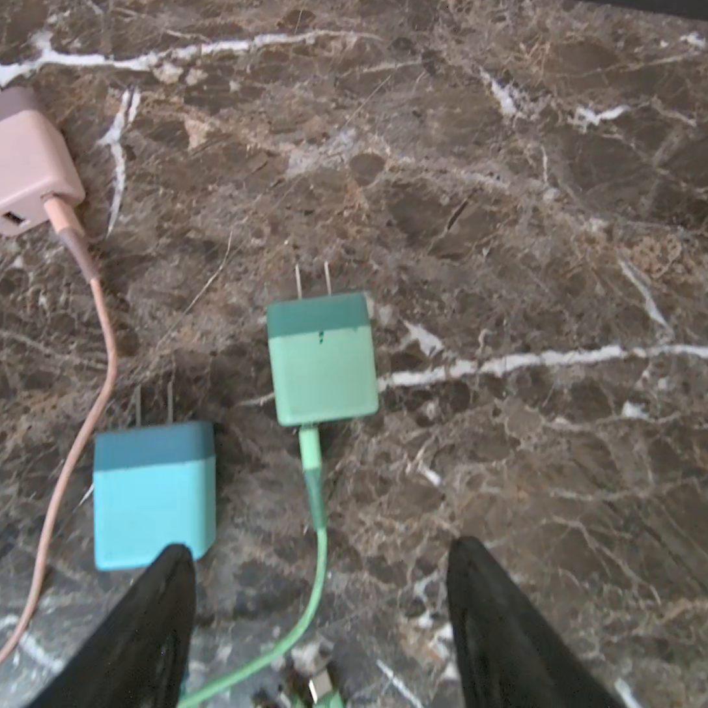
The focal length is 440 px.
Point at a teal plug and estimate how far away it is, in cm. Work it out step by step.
Pixel: (155, 489)
Endpoints: (93, 479), (215, 479)
Span in the image = 215 − 93 = 122 px
Real span ≈ 4.4 cm
Distance = focal length × real span / span in the image = 440 × 4.4 / 122 = 15.9 cm
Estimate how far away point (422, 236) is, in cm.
20.8
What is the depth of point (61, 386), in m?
0.193
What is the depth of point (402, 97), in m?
0.221
